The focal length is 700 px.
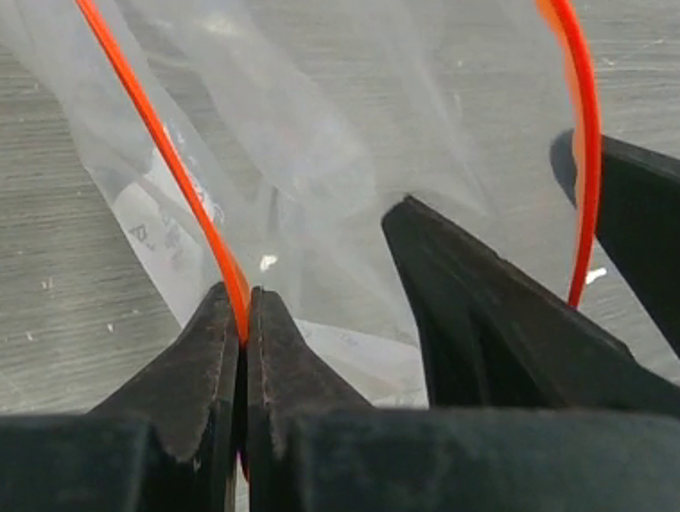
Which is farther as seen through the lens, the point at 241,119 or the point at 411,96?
the point at 411,96

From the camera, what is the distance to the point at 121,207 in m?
0.302

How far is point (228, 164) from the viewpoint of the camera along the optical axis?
1.103 feet

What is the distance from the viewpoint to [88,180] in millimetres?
295

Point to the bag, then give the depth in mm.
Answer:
[340, 58], 378 mm

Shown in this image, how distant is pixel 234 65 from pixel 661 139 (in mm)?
326

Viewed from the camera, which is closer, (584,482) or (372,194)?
(584,482)

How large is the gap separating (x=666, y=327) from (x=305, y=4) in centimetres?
25.3

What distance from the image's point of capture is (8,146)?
276 millimetres

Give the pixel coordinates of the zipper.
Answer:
(104, 40)

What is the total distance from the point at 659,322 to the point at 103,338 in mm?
215

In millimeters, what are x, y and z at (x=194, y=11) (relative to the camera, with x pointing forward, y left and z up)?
(329, 70, 118)

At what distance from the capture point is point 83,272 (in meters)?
0.294

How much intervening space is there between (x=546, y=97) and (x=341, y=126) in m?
0.152

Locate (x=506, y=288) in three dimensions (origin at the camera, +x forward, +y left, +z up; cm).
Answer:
(13.7, -3.1, -0.6)

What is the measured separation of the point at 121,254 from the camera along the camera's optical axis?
0.993 ft

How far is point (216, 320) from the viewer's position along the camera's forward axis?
11.9cm

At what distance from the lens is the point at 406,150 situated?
403 millimetres

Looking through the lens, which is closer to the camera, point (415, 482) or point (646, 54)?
point (415, 482)
